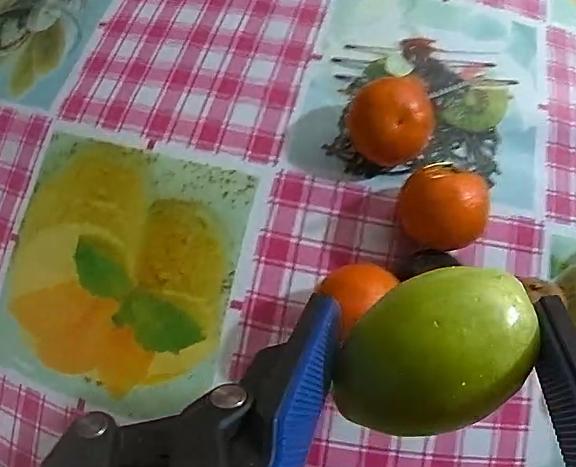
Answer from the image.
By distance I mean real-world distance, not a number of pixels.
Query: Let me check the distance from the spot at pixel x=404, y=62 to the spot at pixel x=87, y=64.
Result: 0.168 m.
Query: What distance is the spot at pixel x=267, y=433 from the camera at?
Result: 0.075 m.
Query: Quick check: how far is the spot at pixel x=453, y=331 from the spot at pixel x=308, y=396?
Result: 0.032 m.
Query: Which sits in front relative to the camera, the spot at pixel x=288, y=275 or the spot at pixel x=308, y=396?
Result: The spot at pixel x=308, y=396.
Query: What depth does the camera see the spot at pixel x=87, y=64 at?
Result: 0.232 m.
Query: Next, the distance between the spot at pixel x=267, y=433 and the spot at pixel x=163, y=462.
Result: 0.019 m.
